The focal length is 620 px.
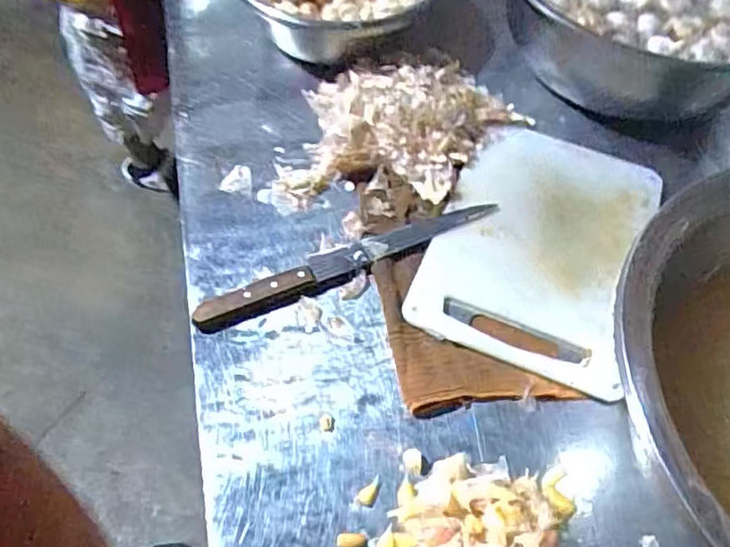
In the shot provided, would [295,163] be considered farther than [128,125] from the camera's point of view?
No

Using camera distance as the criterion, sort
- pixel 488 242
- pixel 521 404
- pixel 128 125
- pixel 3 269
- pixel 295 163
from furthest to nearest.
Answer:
1. pixel 3 269
2. pixel 128 125
3. pixel 295 163
4. pixel 488 242
5. pixel 521 404

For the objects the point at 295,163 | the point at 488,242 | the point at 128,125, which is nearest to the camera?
the point at 488,242

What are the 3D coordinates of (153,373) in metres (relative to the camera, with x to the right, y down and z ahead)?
(-0.504, 0.238, 1.477)

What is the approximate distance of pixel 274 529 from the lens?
536mm

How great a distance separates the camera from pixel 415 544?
525 millimetres

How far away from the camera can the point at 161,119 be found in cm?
134.3

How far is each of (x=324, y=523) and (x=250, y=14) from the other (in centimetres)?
64.2

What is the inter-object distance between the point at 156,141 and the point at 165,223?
286 mm

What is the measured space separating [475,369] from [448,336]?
0.147 ft

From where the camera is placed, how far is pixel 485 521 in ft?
1.69

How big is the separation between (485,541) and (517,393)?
6.14 inches

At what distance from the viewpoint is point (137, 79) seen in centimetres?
127.3

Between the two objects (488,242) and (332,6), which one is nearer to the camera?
(488,242)

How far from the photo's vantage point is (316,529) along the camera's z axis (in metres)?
0.54

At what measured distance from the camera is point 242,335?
640 mm

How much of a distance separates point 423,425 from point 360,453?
0.07 m

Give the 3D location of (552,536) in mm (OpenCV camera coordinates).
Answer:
(155, 217, 511)

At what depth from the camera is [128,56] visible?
122.4 centimetres

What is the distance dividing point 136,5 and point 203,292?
28.42 inches

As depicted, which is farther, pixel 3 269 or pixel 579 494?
pixel 3 269

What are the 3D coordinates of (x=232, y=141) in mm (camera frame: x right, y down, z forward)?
(-171, -171, 798)

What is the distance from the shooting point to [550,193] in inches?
30.32
